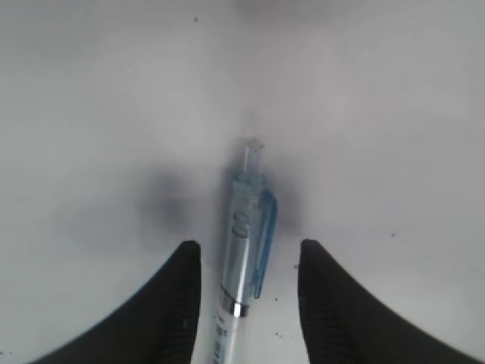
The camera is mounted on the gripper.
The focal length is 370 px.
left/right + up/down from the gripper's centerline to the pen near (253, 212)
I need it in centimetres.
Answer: Move 0.1 cm to the right and 1.7 cm up to align with the pen.
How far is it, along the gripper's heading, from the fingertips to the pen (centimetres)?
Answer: 0.6 cm.
